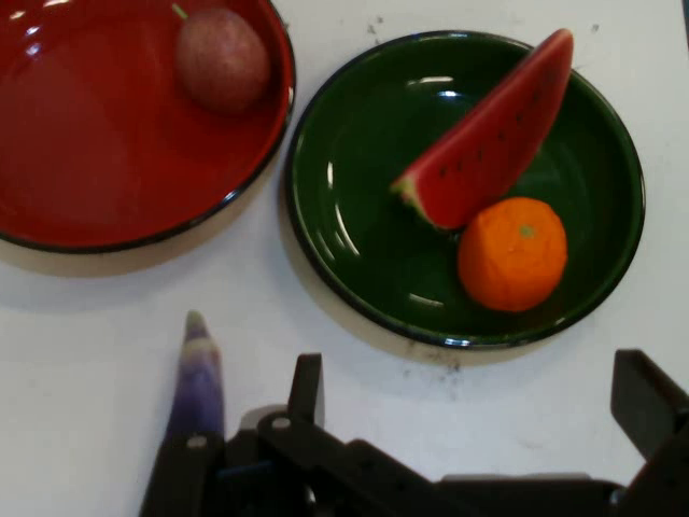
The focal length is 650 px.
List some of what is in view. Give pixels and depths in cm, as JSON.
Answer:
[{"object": "orange", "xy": [514, 253], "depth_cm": 37.0}, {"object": "bench", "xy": [87, 357], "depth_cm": 39.3}, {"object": "watermelon slice", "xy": [484, 141], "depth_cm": 37.7}]

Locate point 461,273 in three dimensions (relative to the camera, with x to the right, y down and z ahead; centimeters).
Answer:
(7.2, 0.9, 40.5)

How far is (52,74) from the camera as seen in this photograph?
468 millimetres

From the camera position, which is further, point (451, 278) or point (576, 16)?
point (576, 16)

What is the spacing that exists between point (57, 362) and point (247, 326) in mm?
113

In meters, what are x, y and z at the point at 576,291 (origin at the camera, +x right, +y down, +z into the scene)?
(0.141, 0.020, 0.399)

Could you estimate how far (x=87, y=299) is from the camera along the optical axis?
40.7cm

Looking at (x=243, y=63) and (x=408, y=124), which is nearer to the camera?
(x=243, y=63)

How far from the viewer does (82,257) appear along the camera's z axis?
16.43 inches

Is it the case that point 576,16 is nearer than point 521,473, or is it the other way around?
point 521,473

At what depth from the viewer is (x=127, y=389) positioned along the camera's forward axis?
386 mm

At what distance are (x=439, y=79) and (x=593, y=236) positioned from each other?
15.4 cm

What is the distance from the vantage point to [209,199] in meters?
0.398

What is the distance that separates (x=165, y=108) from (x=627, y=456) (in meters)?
0.371

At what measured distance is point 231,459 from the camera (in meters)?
0.125

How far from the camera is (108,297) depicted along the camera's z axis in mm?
408

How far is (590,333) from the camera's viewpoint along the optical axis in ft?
1.333

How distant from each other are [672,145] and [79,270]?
1.340ft
